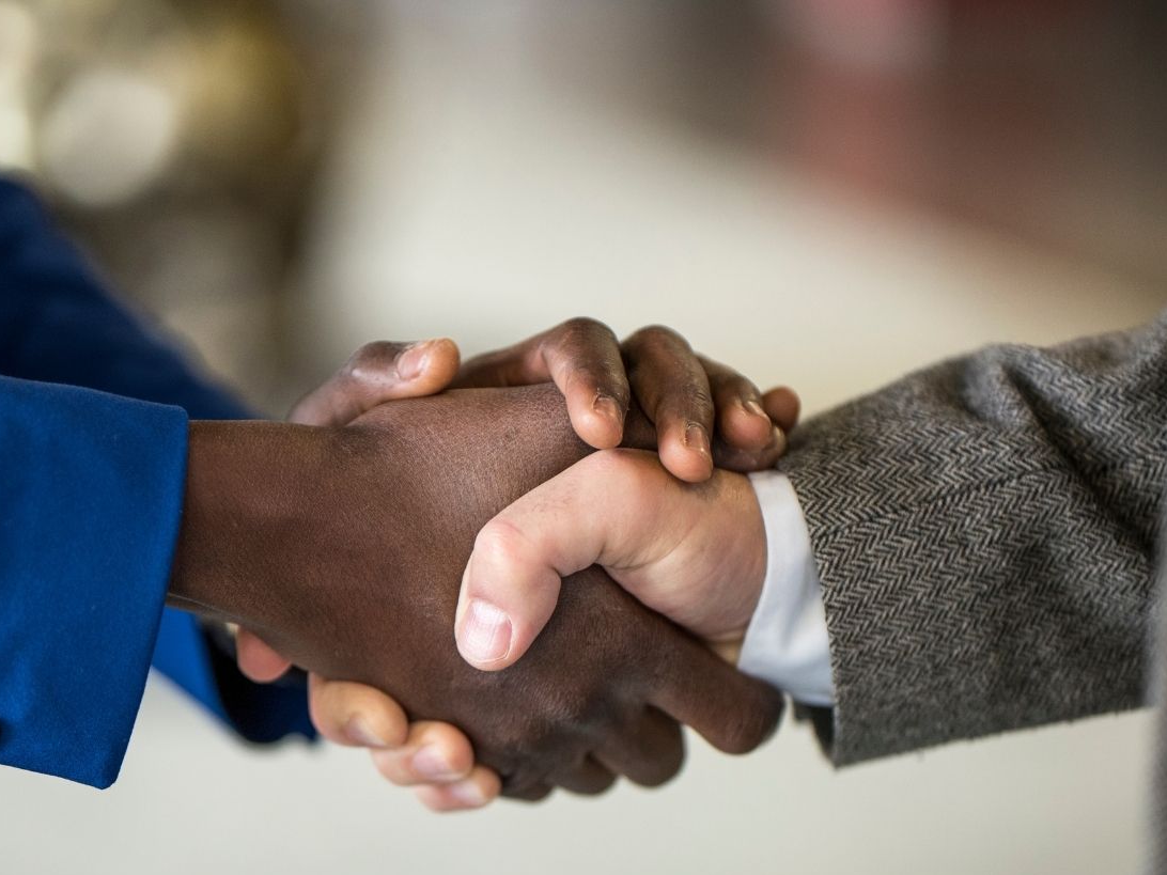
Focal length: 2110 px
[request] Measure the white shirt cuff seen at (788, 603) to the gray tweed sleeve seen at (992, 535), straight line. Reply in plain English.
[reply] The estimated distance from the gray tweed sleeve seen at (992, 535) to the white shirt cuff seen at (788, 603) is 6.4 centimeters.
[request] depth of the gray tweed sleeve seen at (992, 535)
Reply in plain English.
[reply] Relative to the camera, the gray tweed sleeve seen at (992, 535) sits at a depth of 61.2 centimeters.
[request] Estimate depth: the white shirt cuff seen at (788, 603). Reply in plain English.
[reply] The camera sees the white shirt cuff seen at (788, 603) at a depth of 63.6 centimeters.
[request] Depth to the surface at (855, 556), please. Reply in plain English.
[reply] The distance from the camera to the surface at (855, 556) is 61.5 centimeters.
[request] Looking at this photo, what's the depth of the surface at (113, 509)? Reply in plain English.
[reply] The surface at (113, 509) lies at roughly 54.9 centimeters from the camera.
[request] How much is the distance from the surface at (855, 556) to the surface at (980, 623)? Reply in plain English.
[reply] As the crow flies, the surface at (855, 556) to the surface at (980, 623) is 4.2 centimeters.
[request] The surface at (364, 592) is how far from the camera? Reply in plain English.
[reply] The camera is separated from the surface at (364, 592) by 62.0 centimeters.
